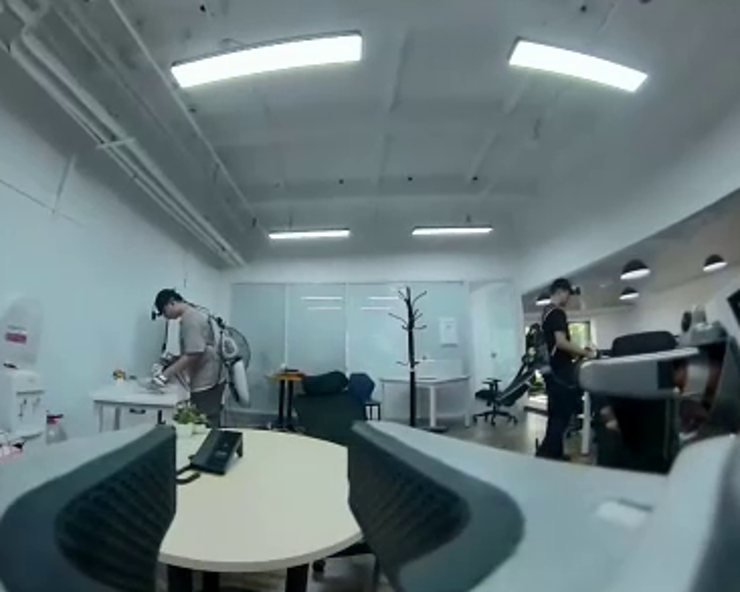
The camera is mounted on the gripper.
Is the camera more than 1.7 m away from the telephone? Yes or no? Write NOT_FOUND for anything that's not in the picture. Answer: No.
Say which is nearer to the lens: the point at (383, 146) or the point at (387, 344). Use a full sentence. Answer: The point at (383, 146) and the point at (387, 344) differ in depth, and the closer of them is the point at (383, 146).
